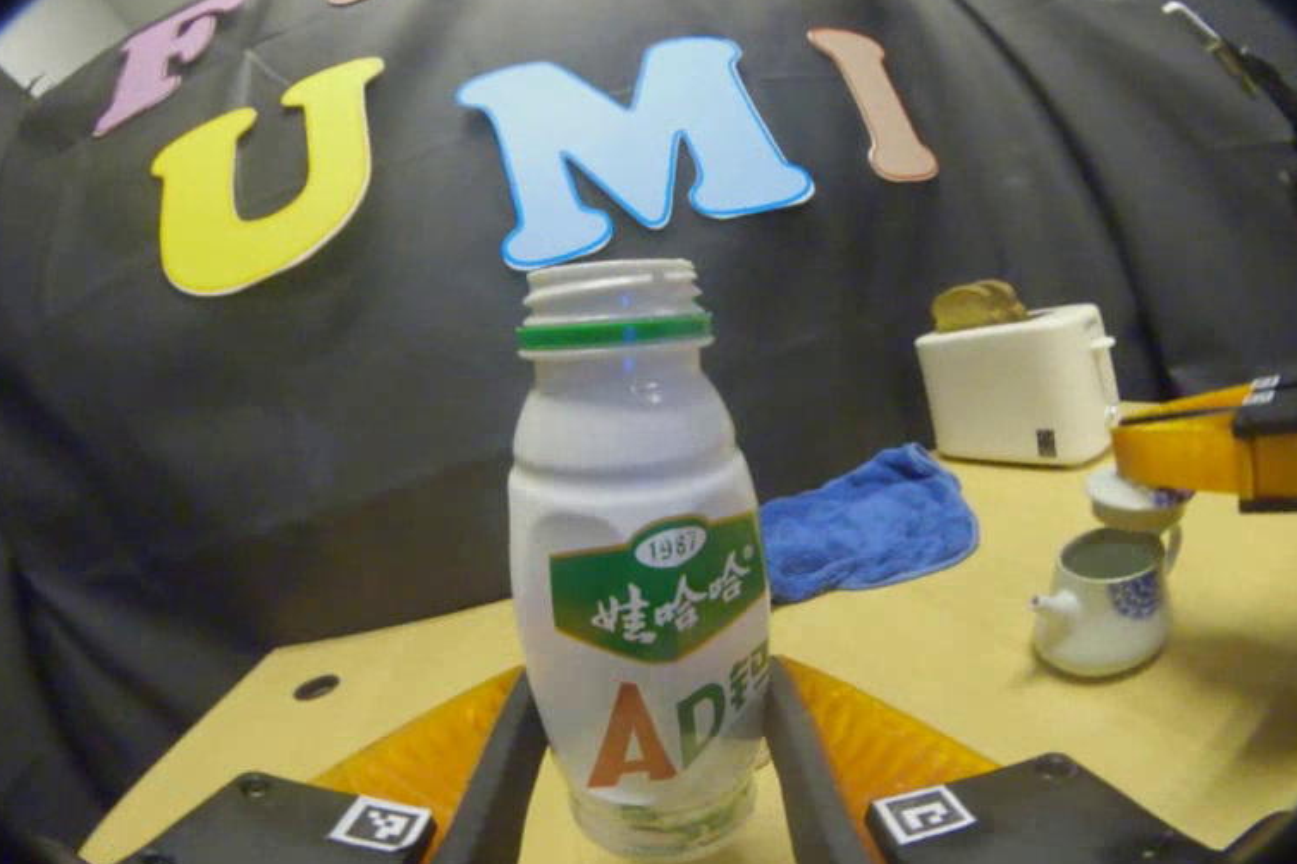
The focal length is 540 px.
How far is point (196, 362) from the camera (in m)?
0.458
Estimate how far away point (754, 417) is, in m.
0.573
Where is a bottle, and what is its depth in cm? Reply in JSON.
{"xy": [632, 503], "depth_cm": 8.9}
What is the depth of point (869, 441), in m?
0.605
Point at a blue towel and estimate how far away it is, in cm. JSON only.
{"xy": [878, 529], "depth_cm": 42.7}
